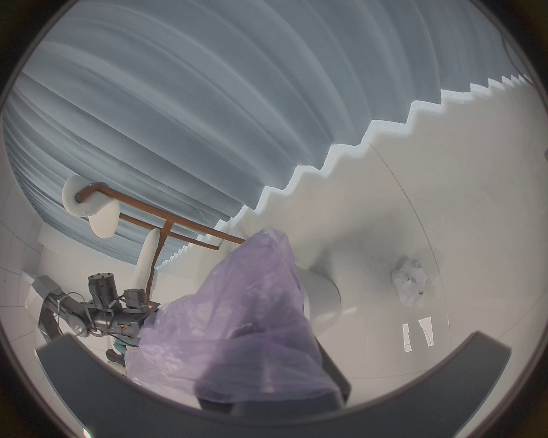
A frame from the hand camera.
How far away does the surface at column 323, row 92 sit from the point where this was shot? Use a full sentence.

The z-distance from the camera to the surface at column 323, row 92 is 342 millimetres.

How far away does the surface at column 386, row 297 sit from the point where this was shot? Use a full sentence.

The z-distance from the camera to the surface at column 386, row 297 is 290 millimetres.

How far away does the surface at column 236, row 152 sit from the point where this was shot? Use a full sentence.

The z-distance from the camera to the surface at column 236, row 152 is 502 millimetres.

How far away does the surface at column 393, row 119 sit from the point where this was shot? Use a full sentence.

The z-distance from the camera to the surface at column 393, row 119 is 377 millimetres.

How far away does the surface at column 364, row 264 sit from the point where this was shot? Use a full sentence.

The z-distance from the camera to the surface at column 364, row 264 is 365 millimetres.

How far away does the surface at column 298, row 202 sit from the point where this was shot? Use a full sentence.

The z-distance from the camera to the surface at column 298, row 202 is 624 millimetres.

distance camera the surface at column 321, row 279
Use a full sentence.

The surface at column 321, row 279 lies at roughly 414 millimetres from the camera.

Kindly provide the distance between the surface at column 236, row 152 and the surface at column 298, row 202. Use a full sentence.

Taking depth into account, the surface at column 236, row 152 and the surface at column 298, row 202 are 322 millimetres apart.

